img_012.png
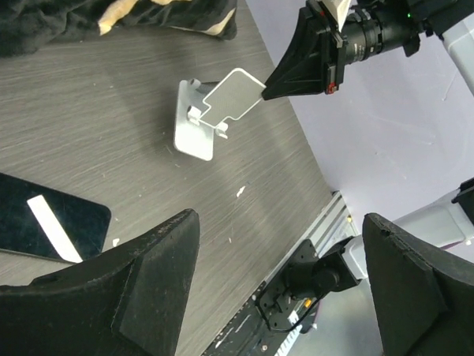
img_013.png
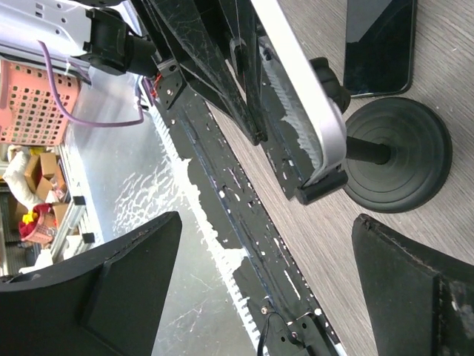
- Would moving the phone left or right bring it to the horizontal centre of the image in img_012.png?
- right
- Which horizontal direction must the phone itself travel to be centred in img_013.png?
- left
